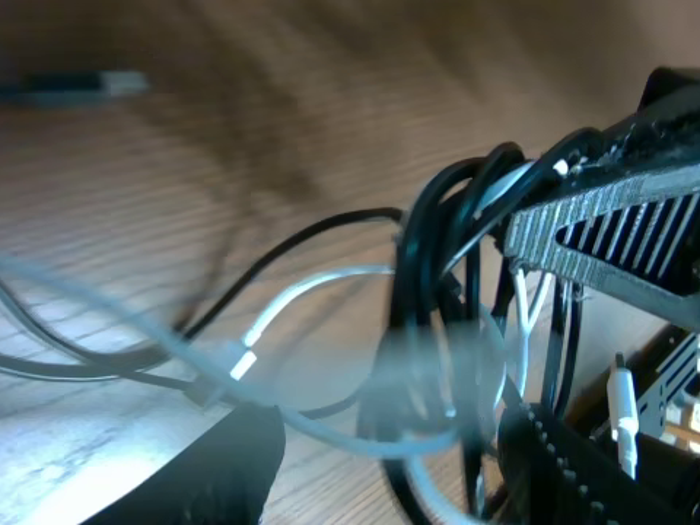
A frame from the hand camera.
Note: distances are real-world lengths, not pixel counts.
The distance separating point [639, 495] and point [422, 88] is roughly 22.9 cm.
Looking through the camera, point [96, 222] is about 17.8 cm away.
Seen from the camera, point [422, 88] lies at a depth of 25.0 cm.
